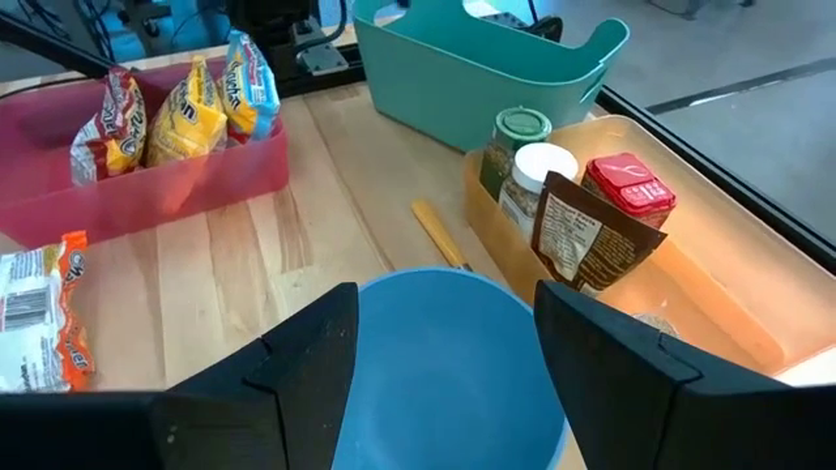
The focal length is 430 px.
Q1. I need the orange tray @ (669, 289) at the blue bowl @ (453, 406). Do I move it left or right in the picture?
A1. Left

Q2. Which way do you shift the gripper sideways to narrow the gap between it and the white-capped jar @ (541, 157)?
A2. Right

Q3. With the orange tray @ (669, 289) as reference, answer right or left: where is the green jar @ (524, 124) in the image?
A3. Left

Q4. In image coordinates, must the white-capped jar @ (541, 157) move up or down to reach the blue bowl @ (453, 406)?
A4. Down

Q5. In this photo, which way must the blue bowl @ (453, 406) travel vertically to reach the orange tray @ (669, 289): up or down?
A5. Up

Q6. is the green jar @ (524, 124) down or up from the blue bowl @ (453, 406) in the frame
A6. Up

